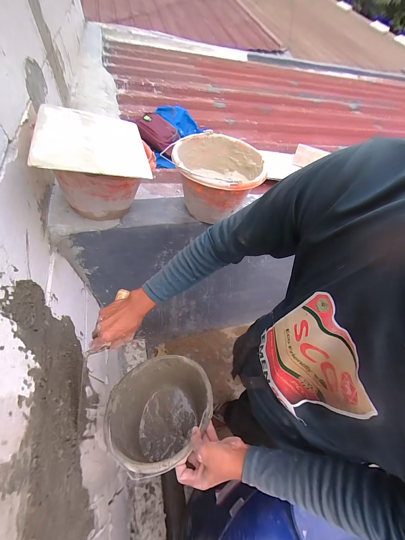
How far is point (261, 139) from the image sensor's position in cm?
109.2

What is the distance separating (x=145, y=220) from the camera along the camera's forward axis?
0.607m

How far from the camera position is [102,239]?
0.598 metres

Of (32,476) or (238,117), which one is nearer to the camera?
(32,476)

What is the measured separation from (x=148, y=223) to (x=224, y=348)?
107.0 cm

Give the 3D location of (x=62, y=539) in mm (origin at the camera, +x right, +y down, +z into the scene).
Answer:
(-225, 433, 355)

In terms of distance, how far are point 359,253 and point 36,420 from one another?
0.498 meters

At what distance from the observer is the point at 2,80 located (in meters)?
0.436

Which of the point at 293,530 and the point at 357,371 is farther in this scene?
the point at 293,530

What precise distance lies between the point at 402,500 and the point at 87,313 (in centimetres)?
72.3

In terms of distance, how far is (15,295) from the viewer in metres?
0.359

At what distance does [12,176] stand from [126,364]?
93.1 centimetres

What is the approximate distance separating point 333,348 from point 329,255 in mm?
106

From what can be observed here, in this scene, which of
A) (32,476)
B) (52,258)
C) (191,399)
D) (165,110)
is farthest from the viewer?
(165,110)

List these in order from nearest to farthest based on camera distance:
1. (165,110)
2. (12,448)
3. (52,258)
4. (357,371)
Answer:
1. (357,371)
2. (12,448)
3. (52,258)
4. (165,110)

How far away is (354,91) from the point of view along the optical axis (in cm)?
177.1

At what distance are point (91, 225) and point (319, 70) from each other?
8.231 ft

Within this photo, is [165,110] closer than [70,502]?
No

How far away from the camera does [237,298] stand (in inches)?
45.28

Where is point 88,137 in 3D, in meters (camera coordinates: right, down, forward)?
(-0.229, -0.268, 0.447)

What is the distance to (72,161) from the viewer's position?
360 millimetres

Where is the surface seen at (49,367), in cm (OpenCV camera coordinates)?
(-28.0, 17.8, 40.4)

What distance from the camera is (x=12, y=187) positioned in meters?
0.405
